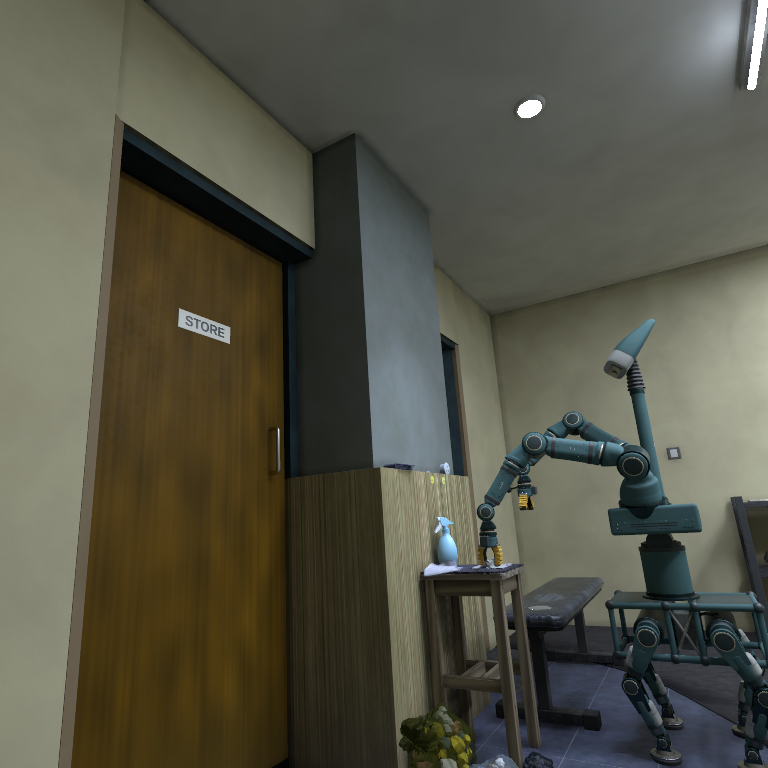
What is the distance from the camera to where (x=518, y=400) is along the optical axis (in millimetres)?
4412

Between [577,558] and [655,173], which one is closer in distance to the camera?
[655,173]

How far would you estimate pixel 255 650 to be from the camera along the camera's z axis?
1841mm

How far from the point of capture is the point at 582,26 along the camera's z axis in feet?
6.358

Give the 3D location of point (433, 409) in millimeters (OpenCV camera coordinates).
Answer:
(250, 129, 2591)

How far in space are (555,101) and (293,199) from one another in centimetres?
124.5

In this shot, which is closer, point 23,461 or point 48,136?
point 23,461

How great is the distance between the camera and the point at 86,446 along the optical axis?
1288 millimetres

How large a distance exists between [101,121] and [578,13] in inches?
66.68

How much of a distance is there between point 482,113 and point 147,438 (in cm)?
196.8

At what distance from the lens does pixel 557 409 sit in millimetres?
4231

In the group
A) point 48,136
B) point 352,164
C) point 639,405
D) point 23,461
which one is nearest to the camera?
point 23,461

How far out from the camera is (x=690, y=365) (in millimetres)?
3803

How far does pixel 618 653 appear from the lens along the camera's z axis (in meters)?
1.897

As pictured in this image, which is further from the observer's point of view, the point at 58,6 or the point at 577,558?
the point at 577,558

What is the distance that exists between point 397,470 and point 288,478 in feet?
1.525

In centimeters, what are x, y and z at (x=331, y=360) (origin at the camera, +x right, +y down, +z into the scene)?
(-22.5, -10.1, 220.3)

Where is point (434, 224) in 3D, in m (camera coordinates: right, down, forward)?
(0.313, -0.988, 3.184)

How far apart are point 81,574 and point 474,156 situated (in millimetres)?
2423

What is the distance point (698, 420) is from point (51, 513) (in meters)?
3.950

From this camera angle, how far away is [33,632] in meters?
1.114

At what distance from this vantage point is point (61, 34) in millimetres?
1437

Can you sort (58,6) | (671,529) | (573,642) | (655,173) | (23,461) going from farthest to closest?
1. (573,642)
2. (655,173)
3. (671,529)
4. (58,6)
5. (23,461)
